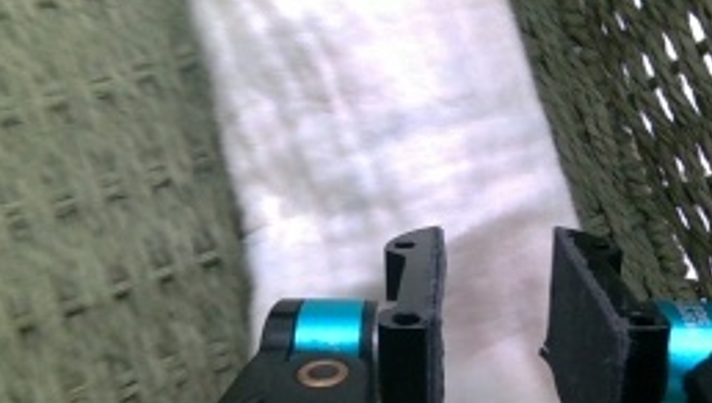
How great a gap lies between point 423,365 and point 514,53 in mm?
78

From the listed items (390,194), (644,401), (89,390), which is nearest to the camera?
(644,401)

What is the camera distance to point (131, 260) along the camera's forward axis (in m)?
0.148

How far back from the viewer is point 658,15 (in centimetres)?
12.8

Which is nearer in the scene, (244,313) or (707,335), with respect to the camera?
(707,335)

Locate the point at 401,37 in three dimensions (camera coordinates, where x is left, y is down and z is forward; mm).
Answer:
(-10, -33, 124)

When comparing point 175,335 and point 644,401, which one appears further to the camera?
point 175,335

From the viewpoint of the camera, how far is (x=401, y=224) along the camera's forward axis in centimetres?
12.1

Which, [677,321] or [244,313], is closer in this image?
[677,321]

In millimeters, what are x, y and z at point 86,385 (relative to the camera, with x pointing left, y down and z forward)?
(61, 42, 143)

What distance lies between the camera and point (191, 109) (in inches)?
6.12

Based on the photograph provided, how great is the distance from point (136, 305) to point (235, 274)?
23mm

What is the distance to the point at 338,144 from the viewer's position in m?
0.124

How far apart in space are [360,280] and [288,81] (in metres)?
0.043

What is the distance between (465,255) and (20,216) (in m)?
0.105

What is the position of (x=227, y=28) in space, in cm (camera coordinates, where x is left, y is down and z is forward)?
(2.6, -3.6, 13.4)

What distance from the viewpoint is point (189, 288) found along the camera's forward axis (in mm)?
147

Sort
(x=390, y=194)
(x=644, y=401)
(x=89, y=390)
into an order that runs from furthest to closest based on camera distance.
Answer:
(x=89, y=390) > (x=390, y=194) > (x=644, y=401)

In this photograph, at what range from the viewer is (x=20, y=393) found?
143 mm

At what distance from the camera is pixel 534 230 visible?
4.38 inches

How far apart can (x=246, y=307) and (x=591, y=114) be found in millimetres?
102

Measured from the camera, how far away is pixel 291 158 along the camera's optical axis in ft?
0.421

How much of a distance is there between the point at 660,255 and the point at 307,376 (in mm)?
119
